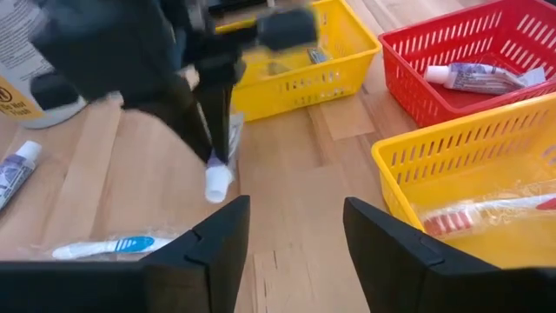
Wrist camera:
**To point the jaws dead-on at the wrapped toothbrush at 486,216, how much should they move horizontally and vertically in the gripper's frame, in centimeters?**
The gripper should go 12.7 cm right and 4.4 cm down.

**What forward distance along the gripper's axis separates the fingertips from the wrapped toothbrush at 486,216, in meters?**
Roughly 0.061 m ahead of the tips.

